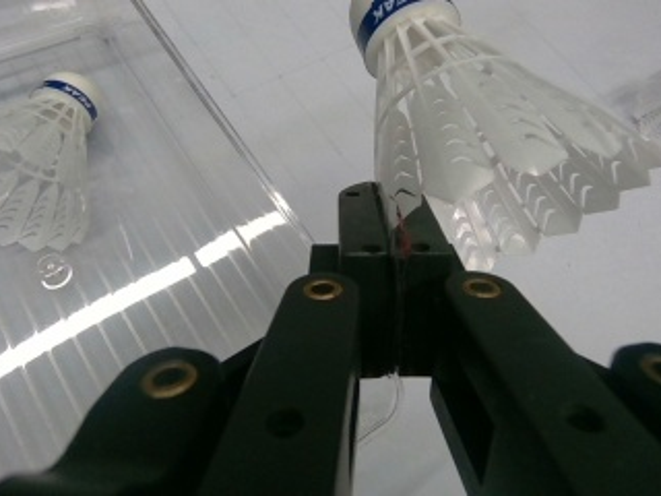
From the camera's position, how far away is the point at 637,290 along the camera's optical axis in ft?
0.776

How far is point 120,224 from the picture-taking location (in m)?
0.213

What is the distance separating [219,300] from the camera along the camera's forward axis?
205mm

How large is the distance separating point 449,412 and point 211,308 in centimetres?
14.5

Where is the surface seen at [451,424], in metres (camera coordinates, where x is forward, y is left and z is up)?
(0.078, -0.021, -0.031)

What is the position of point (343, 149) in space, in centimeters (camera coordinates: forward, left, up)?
(24.5, -0.8, 5.4)

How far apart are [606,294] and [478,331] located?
20.9 centimetres

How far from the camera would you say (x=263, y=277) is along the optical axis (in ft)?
0.695

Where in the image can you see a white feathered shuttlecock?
(494, 135)

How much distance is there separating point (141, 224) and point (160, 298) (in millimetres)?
38

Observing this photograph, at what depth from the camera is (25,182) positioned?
211 millimetres

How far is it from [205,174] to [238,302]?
69mm

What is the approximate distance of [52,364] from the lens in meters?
0.186

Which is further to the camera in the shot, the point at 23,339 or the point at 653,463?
the point at 23,339

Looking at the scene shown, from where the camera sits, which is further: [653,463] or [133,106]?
[133,106]

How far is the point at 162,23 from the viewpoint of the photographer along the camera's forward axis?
0.262 metres

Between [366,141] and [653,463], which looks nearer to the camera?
[653,463]

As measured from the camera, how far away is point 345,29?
279 mm
